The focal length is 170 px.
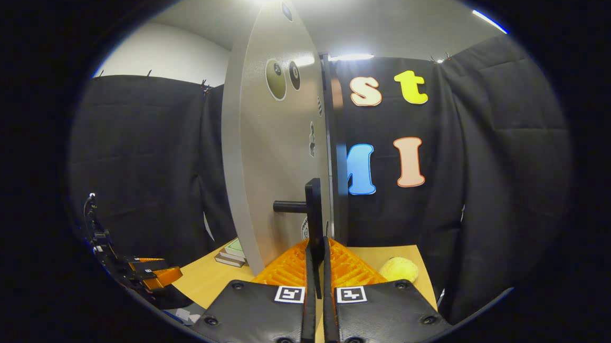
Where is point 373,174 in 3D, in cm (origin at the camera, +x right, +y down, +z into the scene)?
(35.2, 1.9, 83.1)

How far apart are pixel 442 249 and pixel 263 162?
42.93 inches

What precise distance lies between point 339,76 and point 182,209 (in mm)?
1322

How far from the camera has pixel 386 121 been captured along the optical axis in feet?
2.687

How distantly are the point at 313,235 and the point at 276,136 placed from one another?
93 millimetres

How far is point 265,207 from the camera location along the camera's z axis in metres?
0.114

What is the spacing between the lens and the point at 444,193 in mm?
689

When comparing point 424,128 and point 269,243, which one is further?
point 424,128

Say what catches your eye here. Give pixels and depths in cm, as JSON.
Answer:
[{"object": "swung-out grey door", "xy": [267, 160], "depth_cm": 12.1}]

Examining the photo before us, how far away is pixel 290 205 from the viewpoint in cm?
12.2

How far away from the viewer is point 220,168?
2.908 ft

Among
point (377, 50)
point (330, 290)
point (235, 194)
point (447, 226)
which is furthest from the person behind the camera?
point (377, 50)

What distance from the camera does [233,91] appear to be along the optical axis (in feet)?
0.287

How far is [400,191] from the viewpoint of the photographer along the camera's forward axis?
2.630 feet

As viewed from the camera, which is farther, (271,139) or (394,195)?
(394,195)

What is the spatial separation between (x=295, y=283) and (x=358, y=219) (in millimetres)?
860

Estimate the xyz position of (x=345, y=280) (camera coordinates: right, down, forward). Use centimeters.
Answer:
(2.0, 6.7, 7.2)

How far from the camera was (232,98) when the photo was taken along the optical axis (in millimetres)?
88
